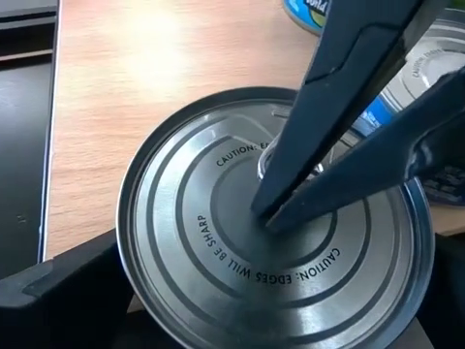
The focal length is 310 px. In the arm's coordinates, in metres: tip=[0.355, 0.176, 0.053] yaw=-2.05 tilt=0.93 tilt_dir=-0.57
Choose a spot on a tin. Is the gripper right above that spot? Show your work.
Tin: at (320, 286)
Going straight down, the gripper lands at: (267, 232)
Error right in the image: about 0.008 m
Error up in the image: about -0.024 m
Image right, in the arm's axes = (cos(yaw), sin(yaw)) = (cos(-2.05), sin(-2.05)) = (-0.461, -0.887)
Image up, in the arm's axes = (-sin(yaw), cos(yaw)) = (0.887, -0.461)
Move = error right * image right + error up * image up = 0.008 * (-0.461, -0.887) + (-0.024) * (0.887, -0.461) = (-0.025, 0.004) m
New position = tip + move = (0.355, 0.176) + (-0.025, 0.004) = (0.330, 0.180) m
Length of the move = sqrt((-0.025)^2 + 0.004^2) = 0.025 m
Lined up (within 0.02 m)? 0.025 >= 0.02, so no
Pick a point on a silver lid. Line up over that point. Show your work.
Silver lid: at (464, 32)
Going straight down, the gripper lands at: (267, 232)
Error right in the image: about 0.088 m
Error up in the image: about 0.086 m
Image right, in the arm's axes = (cos(yaw), sin(yaw)) = (cos(-2.05), sin(-2.05)) = (-0.461, -0.887)
Image up, in the arm's axes = (-sin(yaw), cos(yaw)) = (0.887, -0.461)
Move = error right * image right + error up * image up = 0.088 * (-0.461, -0.887) + 0.086 * (0.887, -0.461) = (0.036, -0.118) m
New position = tip + move = (0.355, 0.176) + (0.036, -0.118) = (0.391, 0.058) m
Length of the move = sqrt(0.036^2 + (-0.118)^2) = 0.123 m
Lined up before the move (within 0.02 m)? 0.123 >= 0.02, so no
